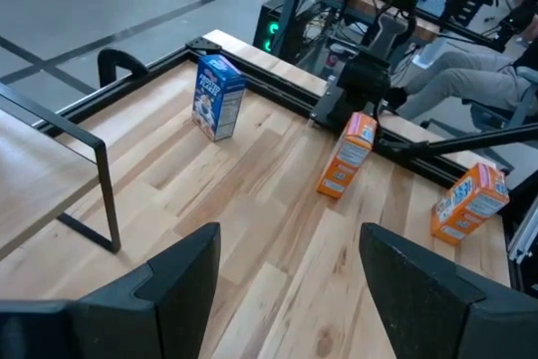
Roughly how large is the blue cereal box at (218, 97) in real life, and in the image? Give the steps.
Actual span ≈ 13.6 cm
Endpoints: (212, 139), (224, 56)
Span in pixels = √((224 - 212)² + (139 - 56)²) = 84 px
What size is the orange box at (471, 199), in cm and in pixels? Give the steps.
Actual span ≈ 14.1 cm
Endpoints: (432, 234), (503, 173)
Span in pixels = √((503 - 432)² + (234 - 173)²) = 94 px
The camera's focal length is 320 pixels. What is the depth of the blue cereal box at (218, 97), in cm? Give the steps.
Depth = focal length × actual span / span in pixels = 320 × 13.6 / 84 = 51.8 cm
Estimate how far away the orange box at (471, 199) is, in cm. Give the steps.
Depth = focal length × actual span / span in pixels = 320 × 14.1 / 94 = 48.0 cm
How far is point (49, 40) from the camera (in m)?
2.109
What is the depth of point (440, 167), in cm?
66.5
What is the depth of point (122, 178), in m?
0.467
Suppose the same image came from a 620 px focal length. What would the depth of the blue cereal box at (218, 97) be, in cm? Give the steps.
Depth = focal length × actual span / span in pixels = 620 × 13.6 / 84 = 100.4 cm
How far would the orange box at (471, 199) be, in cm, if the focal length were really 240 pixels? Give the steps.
Depth = focal length × actual span / span in pixels = 240 × 14.1 / 94 = 36.0 cm
